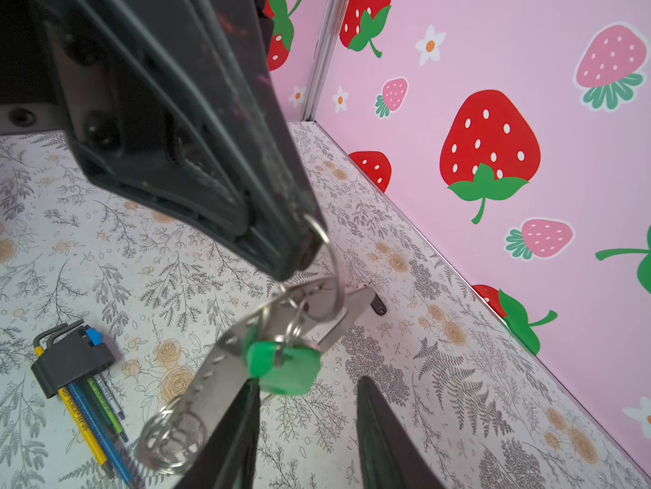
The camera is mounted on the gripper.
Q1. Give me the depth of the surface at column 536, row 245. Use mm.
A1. About 503 millimeters.

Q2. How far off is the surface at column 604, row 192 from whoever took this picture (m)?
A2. About 0.425 meters.

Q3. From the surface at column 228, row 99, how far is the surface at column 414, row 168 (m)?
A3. About 0.649 meters.

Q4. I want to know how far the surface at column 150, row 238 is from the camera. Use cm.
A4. About 41.0 centimeters.

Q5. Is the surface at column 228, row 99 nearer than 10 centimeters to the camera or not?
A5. Yes.

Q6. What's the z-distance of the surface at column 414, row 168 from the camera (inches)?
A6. About 25.4 inches.

